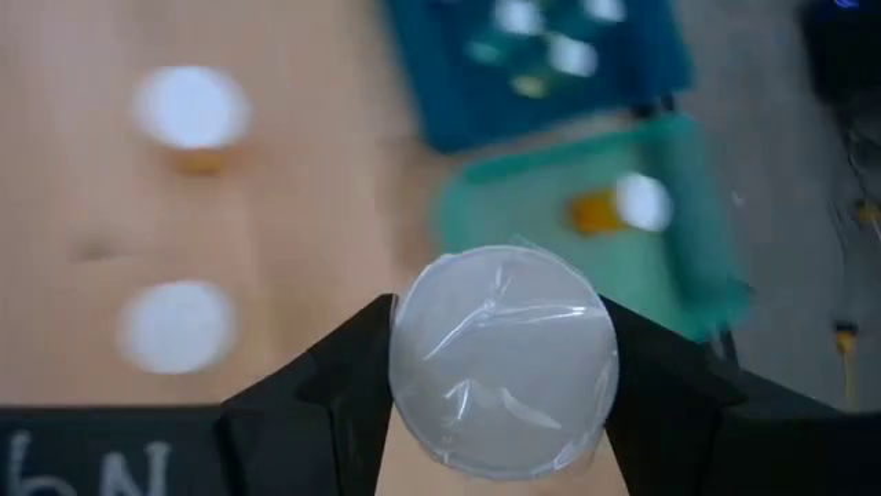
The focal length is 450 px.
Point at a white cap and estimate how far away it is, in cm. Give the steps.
Location: (190, 102)
Endpoints: (192, 66), (192, 148)
Apparent size = 148 - 66 = 82 px
Physical size ≈ 4.3 cm
Depth = focal length * physical size / apparent size = 450 * 4.3 / 82 = 23.6 cm
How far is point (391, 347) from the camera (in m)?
0.089
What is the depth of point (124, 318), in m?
0.261
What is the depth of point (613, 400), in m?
0.083
